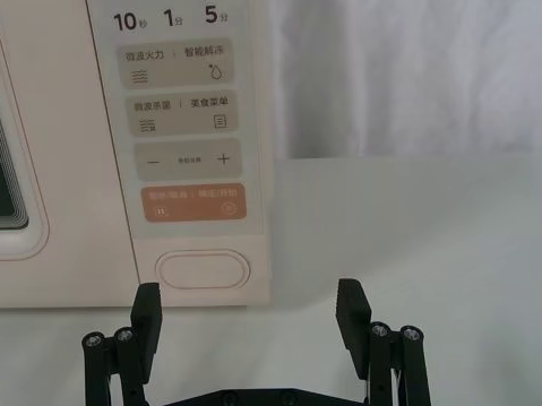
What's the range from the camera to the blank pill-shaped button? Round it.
around 27 centimetres
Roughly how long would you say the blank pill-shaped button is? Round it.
around 6 centimetres
